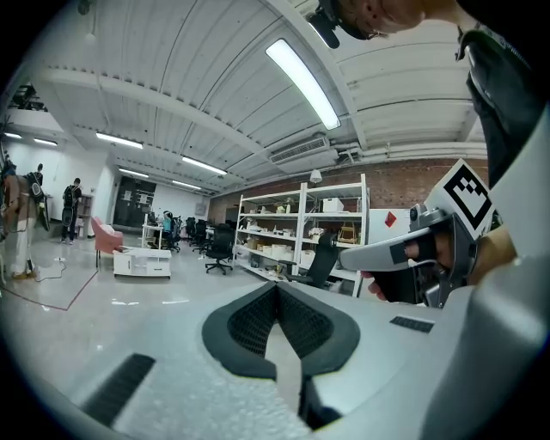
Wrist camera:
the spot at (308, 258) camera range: 1.98 metres.
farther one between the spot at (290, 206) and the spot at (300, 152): The spot at (290, 206).
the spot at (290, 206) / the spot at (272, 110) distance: 1.83 metres.
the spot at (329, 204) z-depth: 2.00 metres.
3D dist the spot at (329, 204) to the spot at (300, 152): 1.15 metres.
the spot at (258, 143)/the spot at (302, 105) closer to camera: The spot at (302, 105).
